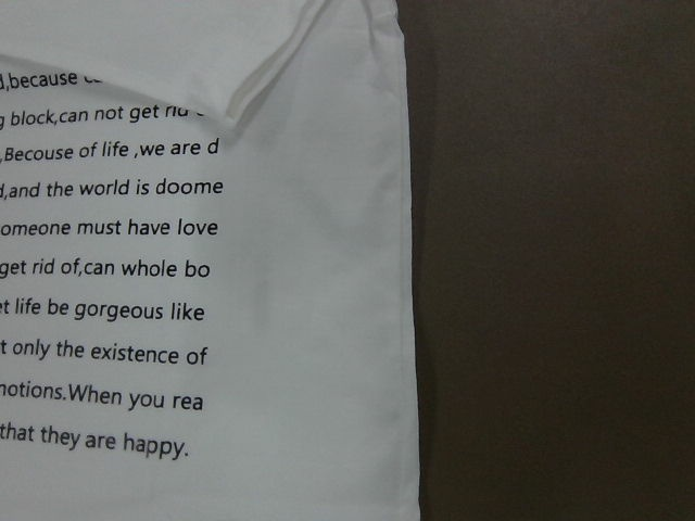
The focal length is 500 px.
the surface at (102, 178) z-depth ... 282 mm.
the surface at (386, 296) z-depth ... 243 mm.
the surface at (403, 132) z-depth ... 252 mm.
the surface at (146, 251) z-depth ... 270 mm.
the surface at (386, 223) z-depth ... 248 mm.
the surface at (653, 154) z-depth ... 233 mm.
